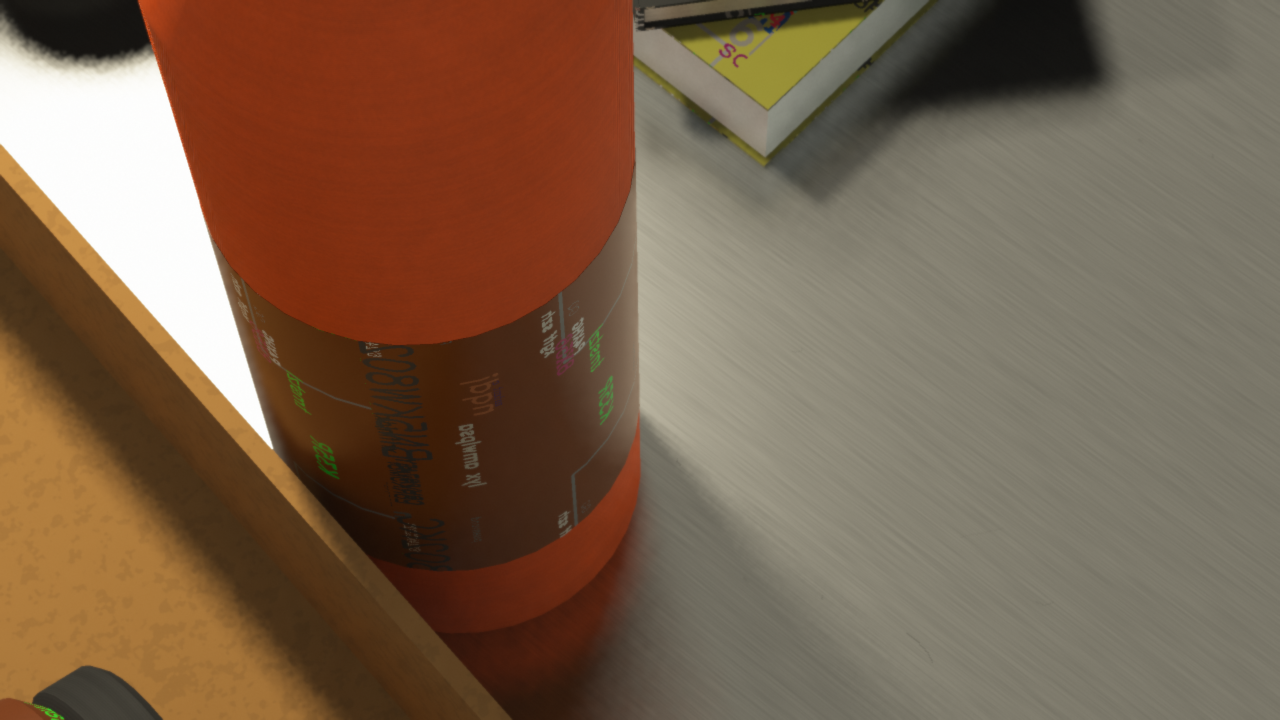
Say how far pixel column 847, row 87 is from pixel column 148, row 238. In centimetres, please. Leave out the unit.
18.9
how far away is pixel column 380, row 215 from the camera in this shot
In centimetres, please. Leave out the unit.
48.8
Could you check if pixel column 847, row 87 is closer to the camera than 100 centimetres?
Yes
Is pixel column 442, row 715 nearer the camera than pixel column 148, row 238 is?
Yes
